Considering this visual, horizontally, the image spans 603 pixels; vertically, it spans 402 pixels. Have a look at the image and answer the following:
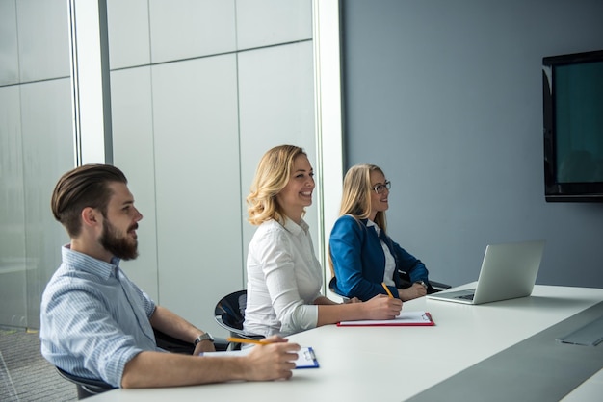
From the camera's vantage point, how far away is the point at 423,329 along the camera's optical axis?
2211mm

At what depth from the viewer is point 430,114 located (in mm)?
4641

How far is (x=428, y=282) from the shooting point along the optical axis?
3562 millimetres

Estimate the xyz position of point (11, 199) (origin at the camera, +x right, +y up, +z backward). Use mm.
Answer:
(-1327, 7, -3023)

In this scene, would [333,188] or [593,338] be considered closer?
[593,338]

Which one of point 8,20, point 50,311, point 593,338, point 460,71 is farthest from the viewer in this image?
point 460,71

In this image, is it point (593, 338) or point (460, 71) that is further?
point (460, 71)

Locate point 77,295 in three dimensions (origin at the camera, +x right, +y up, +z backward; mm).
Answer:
(-562, -238, -1659)

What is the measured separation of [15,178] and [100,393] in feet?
5.90

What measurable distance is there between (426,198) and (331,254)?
161 centimetres

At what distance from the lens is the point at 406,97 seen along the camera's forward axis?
4.75 m

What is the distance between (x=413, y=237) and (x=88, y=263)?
326 cm

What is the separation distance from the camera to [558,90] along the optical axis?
13.2 ft

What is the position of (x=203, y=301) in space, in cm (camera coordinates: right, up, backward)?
(-67, -69, -454)

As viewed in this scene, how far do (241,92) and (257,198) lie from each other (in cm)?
216

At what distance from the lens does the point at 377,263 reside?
3309mm

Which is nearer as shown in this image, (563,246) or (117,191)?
(117,191)

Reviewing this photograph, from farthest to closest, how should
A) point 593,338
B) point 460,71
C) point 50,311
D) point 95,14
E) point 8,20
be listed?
1. point 460,71
2. point 95,14
3. point 8,20
4. point 593,338
5. point 50,311

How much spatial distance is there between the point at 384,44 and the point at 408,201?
1160 millimetres

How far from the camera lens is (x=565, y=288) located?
10.4 ft

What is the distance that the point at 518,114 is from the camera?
4289 millimetres

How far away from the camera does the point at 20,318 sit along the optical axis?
9.85 ft

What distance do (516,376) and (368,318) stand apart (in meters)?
0.70
